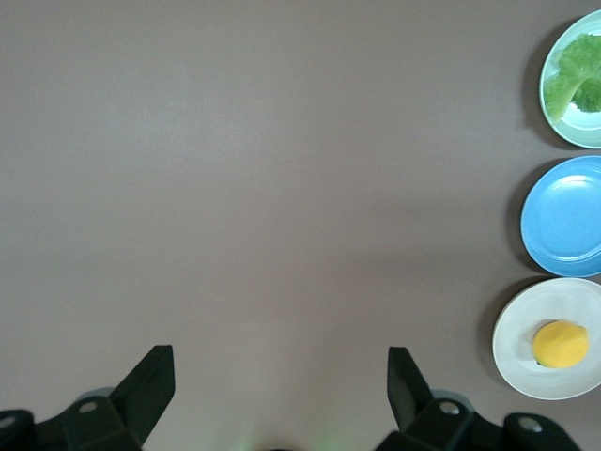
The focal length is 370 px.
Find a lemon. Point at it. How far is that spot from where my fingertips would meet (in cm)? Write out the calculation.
Where the fingertips would meet: at (280, 367), depth ≈ 16.4 cm
Lemon: at (560, 343), depth ≈ 58.8 cm
Ahead = object depth − fingertip depth = 58.8 − 16.4 = 42.4 cm
Right of the fingertips ≈ 42.9 cm
Down from the fingertips ≈ 12.3 cm
Distance = √(ahead² + right² + down²) = √(42.4² + 42.9² + 12.3²) = 61.6 cm
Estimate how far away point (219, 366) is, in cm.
66.3
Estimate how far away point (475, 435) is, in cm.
9.8
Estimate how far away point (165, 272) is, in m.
0.63
